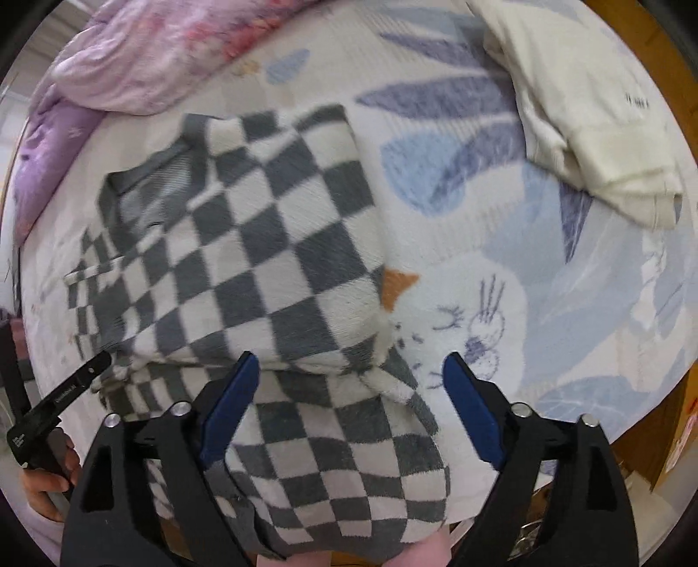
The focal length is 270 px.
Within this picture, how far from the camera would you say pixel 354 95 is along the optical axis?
25.0 cm

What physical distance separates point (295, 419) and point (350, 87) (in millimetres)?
360

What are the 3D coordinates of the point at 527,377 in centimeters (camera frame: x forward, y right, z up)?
(22.0, 17.8, -9.6)

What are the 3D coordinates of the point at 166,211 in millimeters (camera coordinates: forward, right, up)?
(273, -234, 90)

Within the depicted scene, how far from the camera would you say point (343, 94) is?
0.25 m

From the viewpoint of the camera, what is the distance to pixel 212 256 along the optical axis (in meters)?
0.23

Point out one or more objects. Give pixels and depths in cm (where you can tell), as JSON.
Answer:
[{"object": "cream garment", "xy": [580, 117]}, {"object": "printed bedsheet", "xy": [501, 244], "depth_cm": 22.4}]

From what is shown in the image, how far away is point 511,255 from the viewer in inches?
8.75

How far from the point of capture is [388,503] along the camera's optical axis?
8.74 inches

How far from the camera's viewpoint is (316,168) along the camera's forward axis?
22.9 centimetres

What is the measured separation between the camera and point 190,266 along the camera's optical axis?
24.1 centimetres

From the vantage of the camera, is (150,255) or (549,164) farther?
(150,255)

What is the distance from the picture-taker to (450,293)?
233 millimetres

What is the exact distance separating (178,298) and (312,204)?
0.17 m

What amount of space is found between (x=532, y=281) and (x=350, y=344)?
182 millimetres

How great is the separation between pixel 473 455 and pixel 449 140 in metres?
0.33
